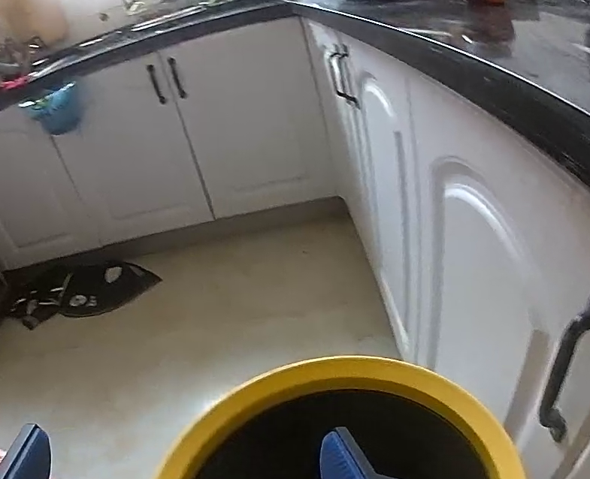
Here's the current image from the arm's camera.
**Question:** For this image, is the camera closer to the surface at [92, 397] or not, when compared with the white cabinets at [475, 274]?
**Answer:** No.

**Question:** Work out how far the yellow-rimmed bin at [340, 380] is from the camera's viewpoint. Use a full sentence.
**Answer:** The yellow-rimmed bin at [340, 380] lies at roughly 37 centimeters from the camera.

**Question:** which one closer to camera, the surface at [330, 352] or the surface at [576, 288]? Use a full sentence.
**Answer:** In this photo, of the surface at [330, 352] and the surface at [576, 288], the one closer to the camera is the surface at [576, 288].

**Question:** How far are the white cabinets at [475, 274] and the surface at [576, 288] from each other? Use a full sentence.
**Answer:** The white cabinets at [475, 274] and the surface at [576, 288] sit about 19 centimeters from each other.

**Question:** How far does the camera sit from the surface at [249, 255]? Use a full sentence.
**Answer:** Looking through the camera, the surface at [249, 255] is about 148 centimeters away.

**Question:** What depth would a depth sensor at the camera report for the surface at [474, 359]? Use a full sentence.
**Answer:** From the lens, the surface at [474, 359] is about 45 centimeters away.

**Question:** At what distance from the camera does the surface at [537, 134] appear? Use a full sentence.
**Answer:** The surface at [537, 134] is at a depth of 21 centimeters.

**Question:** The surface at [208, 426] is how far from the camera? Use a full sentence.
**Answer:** From the lens, the surface at [208, 426] is about 34 centimeters away.

